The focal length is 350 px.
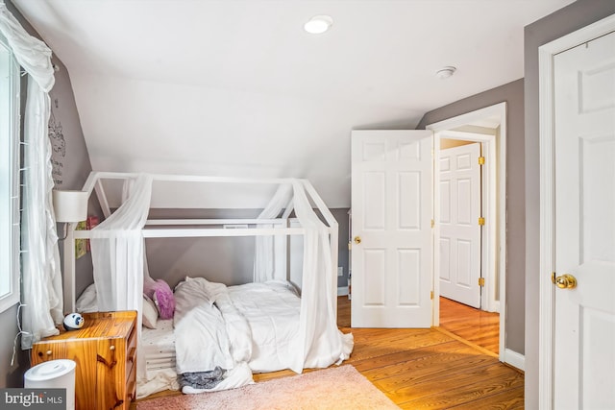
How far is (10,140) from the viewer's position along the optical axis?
1592 millimetres

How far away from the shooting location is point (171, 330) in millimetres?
2621

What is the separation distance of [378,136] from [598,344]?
7.77 ft

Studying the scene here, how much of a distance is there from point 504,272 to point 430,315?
0.96m

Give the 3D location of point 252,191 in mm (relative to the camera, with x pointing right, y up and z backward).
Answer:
(-618, 150, -3859)

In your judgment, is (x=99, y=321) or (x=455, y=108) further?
(x=455, y=108)

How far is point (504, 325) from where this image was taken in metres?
2.75

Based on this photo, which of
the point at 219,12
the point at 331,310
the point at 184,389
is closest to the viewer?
the point at 219,12

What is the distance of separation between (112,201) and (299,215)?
201 cm

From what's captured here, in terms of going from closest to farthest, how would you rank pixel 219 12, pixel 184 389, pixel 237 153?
1. pixel 219 12
2. pixel 184 389
3. pixel 237 153

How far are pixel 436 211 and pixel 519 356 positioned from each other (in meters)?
1.43

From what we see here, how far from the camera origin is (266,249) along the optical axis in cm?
384

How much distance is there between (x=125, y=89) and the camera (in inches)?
106

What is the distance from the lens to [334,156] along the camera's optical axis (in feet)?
12.3

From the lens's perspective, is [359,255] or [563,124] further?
[359,255]

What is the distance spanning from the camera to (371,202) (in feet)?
11.3

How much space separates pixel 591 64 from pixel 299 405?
7.86 feet

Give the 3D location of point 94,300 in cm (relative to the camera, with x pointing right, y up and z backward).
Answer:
(-160, -71, -259)

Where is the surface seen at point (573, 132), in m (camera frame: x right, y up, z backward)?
(1.29, 0.35, -1.67)

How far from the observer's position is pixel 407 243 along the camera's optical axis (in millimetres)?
3443

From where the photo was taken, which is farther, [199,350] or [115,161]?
[115,161]

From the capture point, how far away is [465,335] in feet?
10.9

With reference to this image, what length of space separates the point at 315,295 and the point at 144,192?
1503 millimetres
